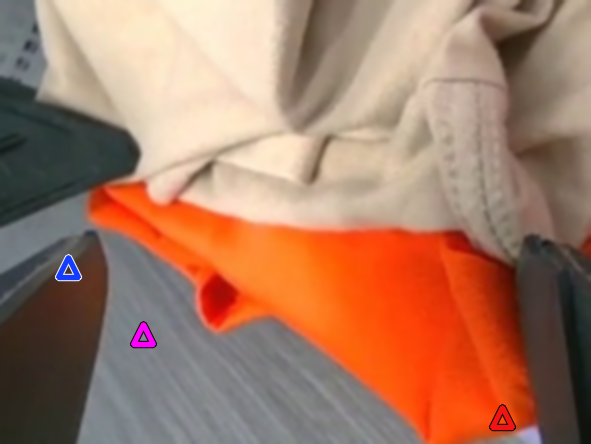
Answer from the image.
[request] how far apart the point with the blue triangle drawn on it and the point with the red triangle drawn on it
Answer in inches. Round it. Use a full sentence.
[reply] distance from the point with the blue triangle drawn on it to the point with the red triangle drawn on it is roughly 3 inches
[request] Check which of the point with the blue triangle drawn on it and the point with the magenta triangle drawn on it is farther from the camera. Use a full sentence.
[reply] Between the point with the blue triangle drawn on it and the point with the magenta triangle drawn on it, the more distant from the lens is the point with the magenta triangle drawn on it.
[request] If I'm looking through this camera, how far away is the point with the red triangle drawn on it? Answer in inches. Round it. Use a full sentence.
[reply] The z-distance from the camera to the point with the red triangle drawn on it is 6 inches.
